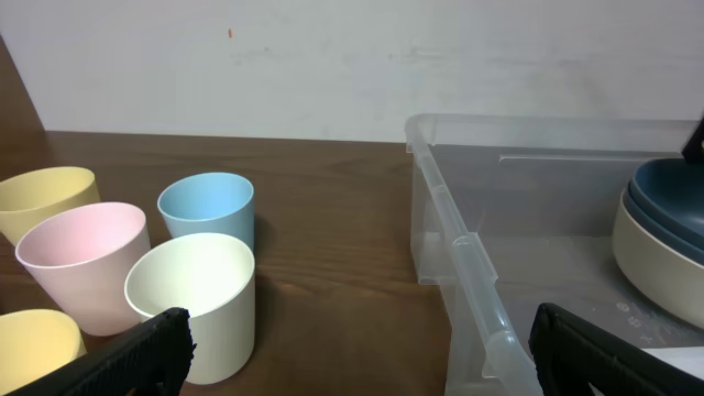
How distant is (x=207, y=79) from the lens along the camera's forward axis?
55.2cm

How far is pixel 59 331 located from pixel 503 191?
1.180ft

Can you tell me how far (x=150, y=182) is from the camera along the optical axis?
48.0cm

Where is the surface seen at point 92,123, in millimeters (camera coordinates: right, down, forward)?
(-444, -128, 600)

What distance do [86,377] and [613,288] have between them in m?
0.400

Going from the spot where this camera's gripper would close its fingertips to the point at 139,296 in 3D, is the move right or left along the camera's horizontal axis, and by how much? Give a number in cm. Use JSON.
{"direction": "left", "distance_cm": 13.1}

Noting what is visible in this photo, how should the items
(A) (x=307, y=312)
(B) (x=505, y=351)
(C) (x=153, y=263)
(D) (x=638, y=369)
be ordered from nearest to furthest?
(D) (x=638, y=369) < (B) (x=505, y=351) < (C) (x=153, y=263) < (A) (x=307, y=312)

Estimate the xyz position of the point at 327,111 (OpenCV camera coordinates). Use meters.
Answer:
(-0.044, -0.139, 0.572)

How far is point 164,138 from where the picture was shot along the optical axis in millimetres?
600

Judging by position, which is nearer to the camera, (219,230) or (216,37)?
(219,230)

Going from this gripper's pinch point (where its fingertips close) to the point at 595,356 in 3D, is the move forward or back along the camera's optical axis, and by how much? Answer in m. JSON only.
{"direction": "back", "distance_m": 0.025}

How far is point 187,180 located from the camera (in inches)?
12.52

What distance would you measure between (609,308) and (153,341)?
363 millimetres

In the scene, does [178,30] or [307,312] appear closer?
[307,312]

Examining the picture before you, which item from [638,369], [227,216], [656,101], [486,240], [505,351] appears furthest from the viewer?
[656,101]

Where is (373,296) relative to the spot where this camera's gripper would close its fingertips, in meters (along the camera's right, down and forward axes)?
(0.018, 0.054, 0.225)

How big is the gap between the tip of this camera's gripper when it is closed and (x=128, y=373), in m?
0.051

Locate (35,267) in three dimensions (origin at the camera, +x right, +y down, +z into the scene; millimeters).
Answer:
(-203, 44, 224)

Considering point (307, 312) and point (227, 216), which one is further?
point (307, 312)

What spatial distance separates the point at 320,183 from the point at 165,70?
307 mm

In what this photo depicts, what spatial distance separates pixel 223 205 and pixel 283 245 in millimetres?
76

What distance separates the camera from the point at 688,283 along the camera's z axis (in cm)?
25.7

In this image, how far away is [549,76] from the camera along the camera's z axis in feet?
1.734

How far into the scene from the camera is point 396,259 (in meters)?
0.363

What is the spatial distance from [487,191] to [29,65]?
698mm

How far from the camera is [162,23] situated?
510 millimetres

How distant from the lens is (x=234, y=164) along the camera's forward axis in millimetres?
530
